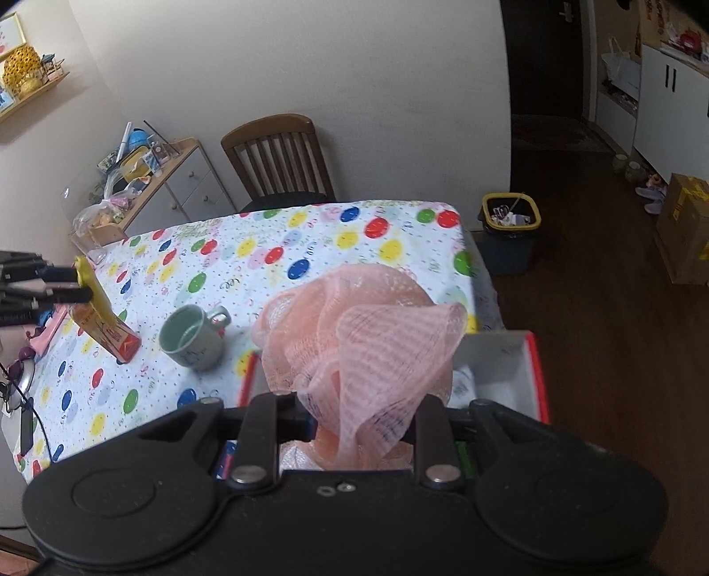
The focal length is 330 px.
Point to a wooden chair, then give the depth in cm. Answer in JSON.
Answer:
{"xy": [278, 155], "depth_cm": 125.2}

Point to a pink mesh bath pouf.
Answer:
[367,346]

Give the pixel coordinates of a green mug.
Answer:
(191, 339)

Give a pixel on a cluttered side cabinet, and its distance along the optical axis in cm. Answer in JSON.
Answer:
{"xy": [146, 186], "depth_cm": 105.6}

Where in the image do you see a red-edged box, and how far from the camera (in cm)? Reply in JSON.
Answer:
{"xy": [536, 380], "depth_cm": 23.7}

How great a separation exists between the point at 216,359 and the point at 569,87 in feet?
10.125

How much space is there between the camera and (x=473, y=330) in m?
0.398

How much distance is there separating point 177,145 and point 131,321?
100.9 centimetres

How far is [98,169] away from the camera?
3.335ft

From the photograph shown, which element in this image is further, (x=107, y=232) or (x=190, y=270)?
(x=107, y=232)

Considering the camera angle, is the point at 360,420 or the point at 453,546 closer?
the point at 453,546

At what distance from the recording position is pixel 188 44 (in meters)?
0.868

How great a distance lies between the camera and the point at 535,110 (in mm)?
2084

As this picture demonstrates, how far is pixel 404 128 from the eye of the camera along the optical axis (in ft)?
3.630

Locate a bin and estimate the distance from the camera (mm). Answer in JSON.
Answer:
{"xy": [509, 231], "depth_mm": 1121}

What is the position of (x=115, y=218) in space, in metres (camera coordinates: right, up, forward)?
(-0.798, 0.290, 0.910)

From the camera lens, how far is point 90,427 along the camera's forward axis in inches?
17.71

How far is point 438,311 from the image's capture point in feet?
0.352

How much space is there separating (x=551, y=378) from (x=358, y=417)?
1171 mm

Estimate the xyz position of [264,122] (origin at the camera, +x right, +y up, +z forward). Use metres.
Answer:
(-0.319, 0.694, 1.115)

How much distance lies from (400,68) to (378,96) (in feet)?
0.463

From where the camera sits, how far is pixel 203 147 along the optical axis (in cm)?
126.1

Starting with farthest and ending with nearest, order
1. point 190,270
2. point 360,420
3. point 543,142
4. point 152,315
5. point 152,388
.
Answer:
point 543,142, point 190,270, point 152,315, point 152,388, point 360,420
